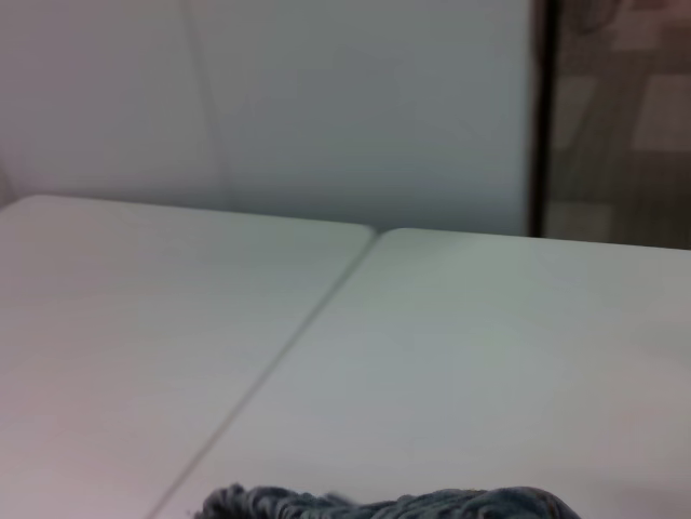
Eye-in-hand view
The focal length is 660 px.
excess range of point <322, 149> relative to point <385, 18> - 11.1 centimeters.
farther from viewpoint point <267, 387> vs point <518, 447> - Point <267, 387>.
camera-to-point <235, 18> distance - 74.1 centimeters.
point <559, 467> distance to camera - 44.5 centimeters.
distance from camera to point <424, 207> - 77.8 centimeters.
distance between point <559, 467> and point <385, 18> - 46.2 centimeters.
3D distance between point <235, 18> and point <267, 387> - 42.2 centimeters.
